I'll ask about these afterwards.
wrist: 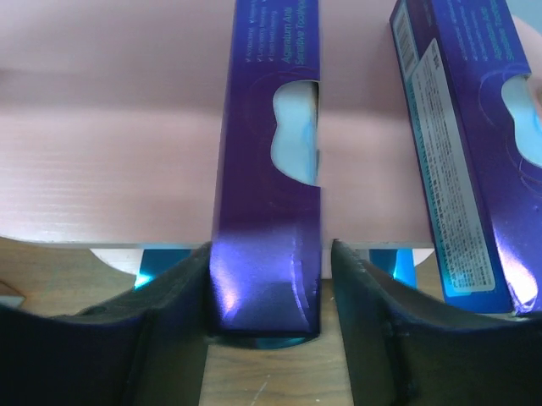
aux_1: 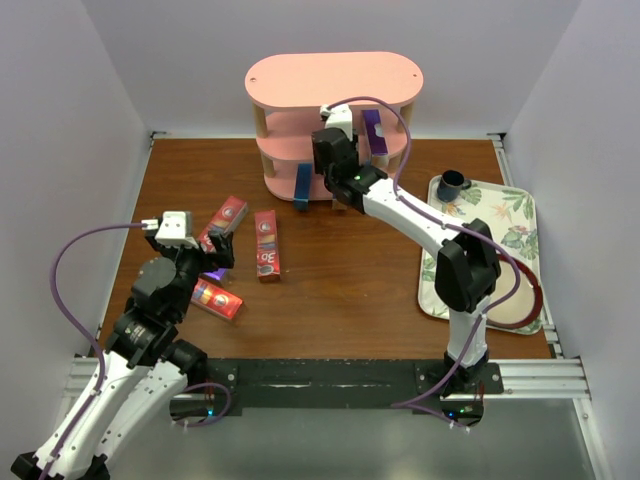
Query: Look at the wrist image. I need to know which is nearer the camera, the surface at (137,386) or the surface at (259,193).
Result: the surface at (137,386)
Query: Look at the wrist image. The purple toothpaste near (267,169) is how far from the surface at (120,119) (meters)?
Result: about 0.105 m
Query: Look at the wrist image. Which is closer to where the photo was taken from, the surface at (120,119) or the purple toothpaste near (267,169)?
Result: the purple toothpaste near (267,169)
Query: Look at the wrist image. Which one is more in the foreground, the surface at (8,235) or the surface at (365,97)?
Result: the surface at (8,235)
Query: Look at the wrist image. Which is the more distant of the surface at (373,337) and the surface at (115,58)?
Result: the surface at (115,58)
